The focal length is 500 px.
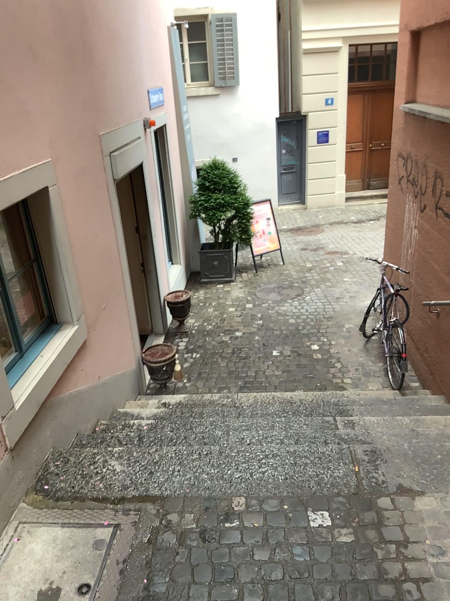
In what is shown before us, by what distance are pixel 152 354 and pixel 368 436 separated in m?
2.50

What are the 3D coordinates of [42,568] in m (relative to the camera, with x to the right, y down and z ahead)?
(-0.79, 1.19, 2.19)

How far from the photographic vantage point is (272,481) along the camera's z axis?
2.58 meters

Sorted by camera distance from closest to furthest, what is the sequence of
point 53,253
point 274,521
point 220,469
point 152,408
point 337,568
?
point 337,568 → point 274,521 → point 220,469 → point 53,253 → point 152,408

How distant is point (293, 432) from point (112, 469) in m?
1.17

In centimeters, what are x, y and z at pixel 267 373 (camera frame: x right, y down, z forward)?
(43, 79, 500)

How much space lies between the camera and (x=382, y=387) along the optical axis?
4.53 metres

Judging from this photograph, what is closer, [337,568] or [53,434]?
[337,568]

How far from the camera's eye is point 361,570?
208cm

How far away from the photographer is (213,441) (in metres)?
3.18

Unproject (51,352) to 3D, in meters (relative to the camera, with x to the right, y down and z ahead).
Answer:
(-1.03, 0.35, 2.98)

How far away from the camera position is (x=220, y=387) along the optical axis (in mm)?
4723

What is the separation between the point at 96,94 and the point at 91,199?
0.94m

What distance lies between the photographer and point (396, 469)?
8.65ft

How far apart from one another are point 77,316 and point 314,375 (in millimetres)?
2455

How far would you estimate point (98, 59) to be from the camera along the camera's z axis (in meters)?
4.14

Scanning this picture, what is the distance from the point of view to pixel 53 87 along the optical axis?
313 centimetres

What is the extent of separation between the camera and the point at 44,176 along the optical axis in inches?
111

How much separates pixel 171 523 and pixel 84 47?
3335 millimetres

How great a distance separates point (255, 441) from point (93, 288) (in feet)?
5.42

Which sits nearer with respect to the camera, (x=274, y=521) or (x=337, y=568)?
(x=337, y=568)

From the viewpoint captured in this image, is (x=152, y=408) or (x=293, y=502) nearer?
(x=293, y=502)

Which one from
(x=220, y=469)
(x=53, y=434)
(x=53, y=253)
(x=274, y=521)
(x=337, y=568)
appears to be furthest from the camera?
(x=53, y=253)
